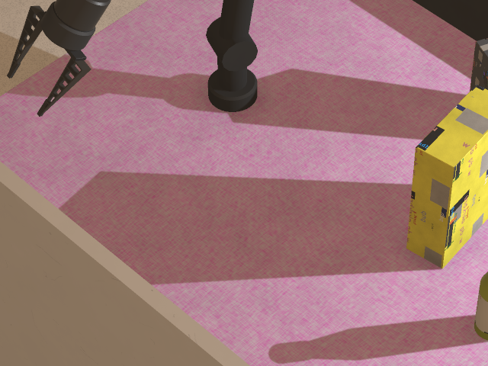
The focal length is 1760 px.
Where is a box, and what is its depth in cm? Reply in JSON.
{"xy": [451, 181], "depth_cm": 253.8}
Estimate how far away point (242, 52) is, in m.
2.821
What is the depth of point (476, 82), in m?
2.804
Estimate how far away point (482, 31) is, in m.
3.268
